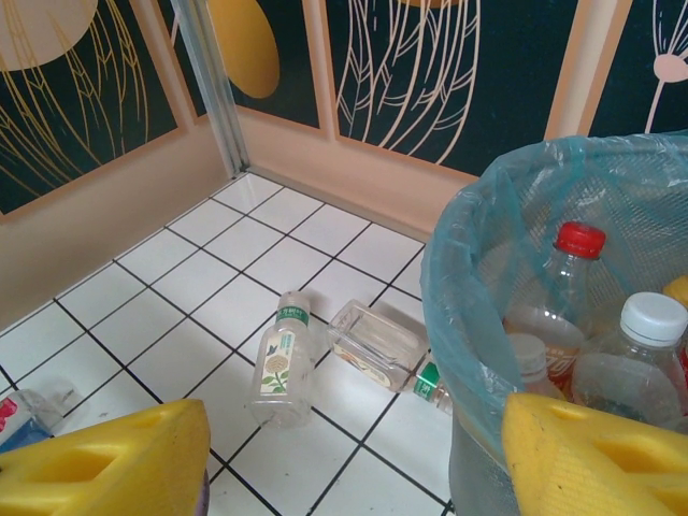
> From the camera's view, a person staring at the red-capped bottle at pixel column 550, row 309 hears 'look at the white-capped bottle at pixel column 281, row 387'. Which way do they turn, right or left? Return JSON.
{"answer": "left"}
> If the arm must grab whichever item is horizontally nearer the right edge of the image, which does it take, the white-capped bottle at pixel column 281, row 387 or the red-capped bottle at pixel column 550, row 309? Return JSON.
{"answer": "the red-capped bottle"}
